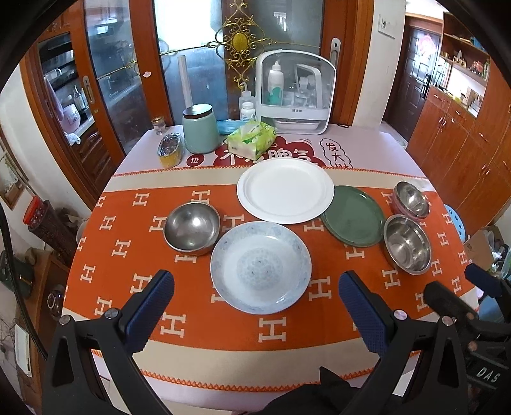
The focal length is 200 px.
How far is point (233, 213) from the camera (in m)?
0.433
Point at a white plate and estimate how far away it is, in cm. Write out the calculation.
Location: (285, 190)
Opposite edges: (236, 190), (334, 190)
Span in the image = 334 - 236 = 98 px
Actual span ≈ 22.7 cm
Depth = focal length * actual span / span in the image = 200 * 22.7 / 98 = 46.3 cm
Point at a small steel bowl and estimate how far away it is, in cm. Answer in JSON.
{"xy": [191, 227], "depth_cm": 37.7}
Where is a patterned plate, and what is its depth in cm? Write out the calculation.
Location: (260, 266)
Opposite edges: (210, 265), (311, 270)
Span in the image = sqrt((311 - 210)^2 + (270 - 265)^2) = 101 px
Actual span ≈ 17.7 cm
Depth = focal length * actual span / span in the image = 200 * 17.7 / 101 = 35.0 cm
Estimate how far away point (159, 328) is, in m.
0.279
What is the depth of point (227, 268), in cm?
34.6
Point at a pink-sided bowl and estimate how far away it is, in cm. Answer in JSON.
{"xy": [411, 199], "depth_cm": 40.3}
